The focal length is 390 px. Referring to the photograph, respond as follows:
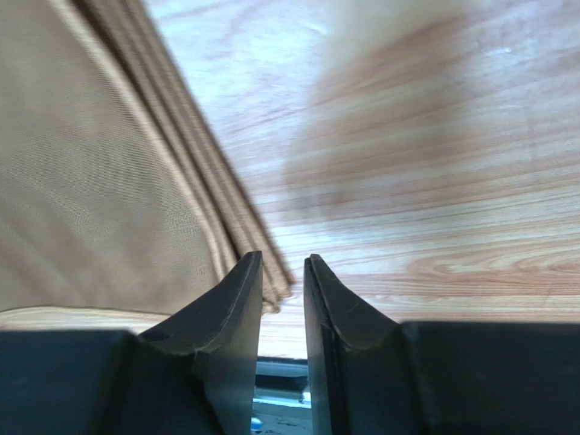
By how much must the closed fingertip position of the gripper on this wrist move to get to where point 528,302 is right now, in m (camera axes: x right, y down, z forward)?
(0.098, 0.017, 0.005)

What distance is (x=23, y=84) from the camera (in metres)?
0.15

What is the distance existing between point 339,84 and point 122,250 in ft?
0.49

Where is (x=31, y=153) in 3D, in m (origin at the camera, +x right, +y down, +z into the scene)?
(-0.119, -0.029, 0.176)

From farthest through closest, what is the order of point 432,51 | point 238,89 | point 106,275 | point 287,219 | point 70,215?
point 106,275
point 70,215
point 287,219
point 238,89
point 432,51

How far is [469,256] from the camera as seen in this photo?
0.15 metres

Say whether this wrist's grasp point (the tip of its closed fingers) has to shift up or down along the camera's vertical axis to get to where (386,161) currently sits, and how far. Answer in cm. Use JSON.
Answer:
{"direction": "up", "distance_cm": 3.5}

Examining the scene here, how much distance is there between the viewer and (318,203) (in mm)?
151

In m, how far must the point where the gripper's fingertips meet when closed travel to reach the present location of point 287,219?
0.02

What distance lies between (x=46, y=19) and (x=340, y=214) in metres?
0.12

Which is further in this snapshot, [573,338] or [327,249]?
[327,249]

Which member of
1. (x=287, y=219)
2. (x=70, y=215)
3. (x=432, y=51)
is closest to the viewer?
(x=432, y=51)

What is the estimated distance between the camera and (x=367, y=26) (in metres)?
0.10

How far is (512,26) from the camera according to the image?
0.10m

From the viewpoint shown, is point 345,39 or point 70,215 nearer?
point 345,39

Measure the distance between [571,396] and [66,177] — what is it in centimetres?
19.8

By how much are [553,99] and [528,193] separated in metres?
0.03

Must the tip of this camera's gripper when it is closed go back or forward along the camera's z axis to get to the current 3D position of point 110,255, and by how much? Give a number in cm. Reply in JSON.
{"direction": "forward", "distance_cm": 6.5}

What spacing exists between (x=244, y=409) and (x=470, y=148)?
0.320 feet

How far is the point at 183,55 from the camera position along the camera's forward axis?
0.12 m

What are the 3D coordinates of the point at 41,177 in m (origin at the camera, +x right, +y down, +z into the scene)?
(-0.120, -0.019, 0.185)

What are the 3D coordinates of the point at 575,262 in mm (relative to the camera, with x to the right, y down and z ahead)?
(100, 16, 137)

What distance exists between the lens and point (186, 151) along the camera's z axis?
0.494 ft

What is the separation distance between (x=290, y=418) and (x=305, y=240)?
0.19 m

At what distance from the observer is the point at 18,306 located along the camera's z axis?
0.966 feet

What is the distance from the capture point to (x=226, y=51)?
0.12 metres

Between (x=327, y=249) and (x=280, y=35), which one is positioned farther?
(x=327, y=249)
